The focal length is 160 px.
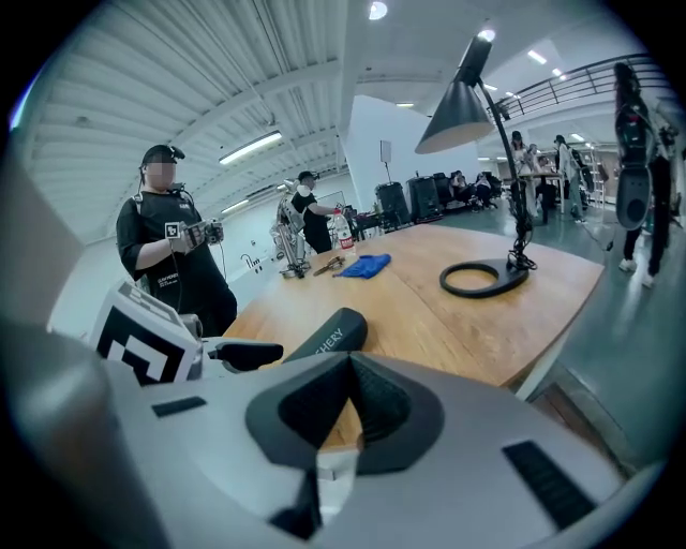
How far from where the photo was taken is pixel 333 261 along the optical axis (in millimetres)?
659

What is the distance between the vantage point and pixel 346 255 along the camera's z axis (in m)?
0.791

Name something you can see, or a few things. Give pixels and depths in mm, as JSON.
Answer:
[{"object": "case", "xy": [321, 335], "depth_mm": 212}]

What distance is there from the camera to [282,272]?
0.769m

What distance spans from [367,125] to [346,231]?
3.755 meters

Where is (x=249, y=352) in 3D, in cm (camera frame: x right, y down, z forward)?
(-12.4, 10.0, 17.6)

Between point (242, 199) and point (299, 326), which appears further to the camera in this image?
point (242, 199)

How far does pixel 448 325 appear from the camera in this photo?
22.8 cm

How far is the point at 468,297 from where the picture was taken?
0.864 ft

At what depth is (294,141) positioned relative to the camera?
2837 millimetres

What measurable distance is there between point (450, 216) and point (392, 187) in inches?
65.87

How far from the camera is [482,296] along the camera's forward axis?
247 millimetres

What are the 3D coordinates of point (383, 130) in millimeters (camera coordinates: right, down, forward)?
(841, -3291, 2946)

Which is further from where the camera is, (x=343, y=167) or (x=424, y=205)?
(x=343, y=167)

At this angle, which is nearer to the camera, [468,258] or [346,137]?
[468,258]

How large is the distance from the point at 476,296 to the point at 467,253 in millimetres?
247

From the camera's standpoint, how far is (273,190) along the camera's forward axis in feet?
13.577

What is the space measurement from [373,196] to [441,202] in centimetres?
179.0
